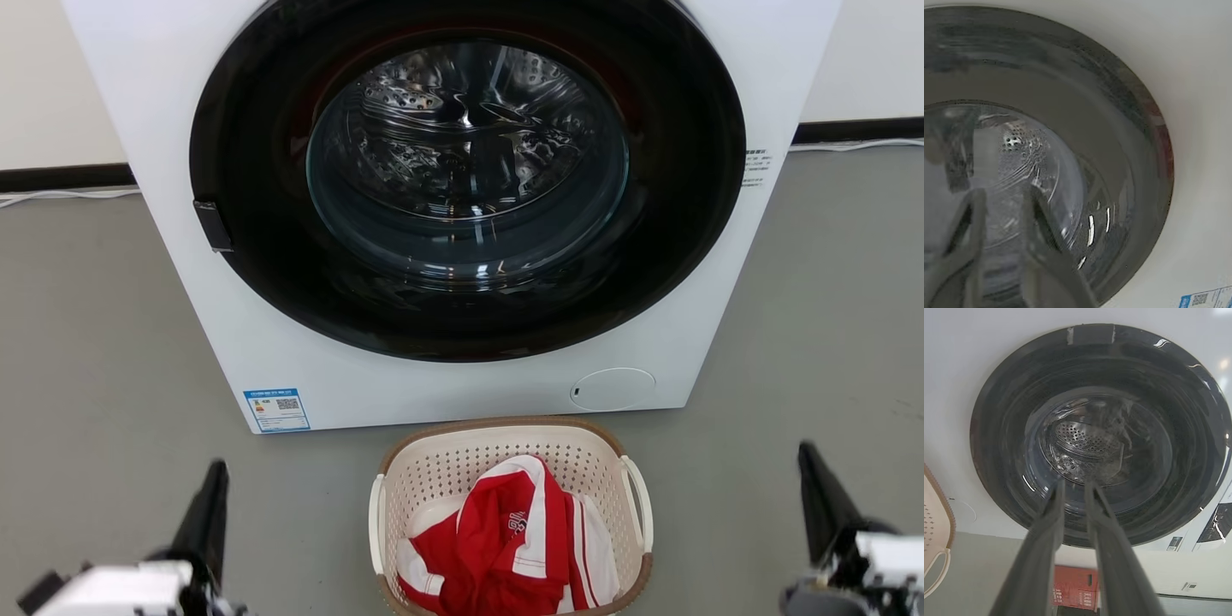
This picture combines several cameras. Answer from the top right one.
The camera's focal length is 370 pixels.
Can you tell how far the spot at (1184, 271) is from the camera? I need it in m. 0.594
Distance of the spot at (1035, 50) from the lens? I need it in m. 0.353
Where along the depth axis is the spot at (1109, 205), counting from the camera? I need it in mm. 472
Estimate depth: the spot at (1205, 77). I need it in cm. 48.0
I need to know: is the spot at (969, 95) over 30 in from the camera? no
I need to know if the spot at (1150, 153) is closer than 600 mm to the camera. yes
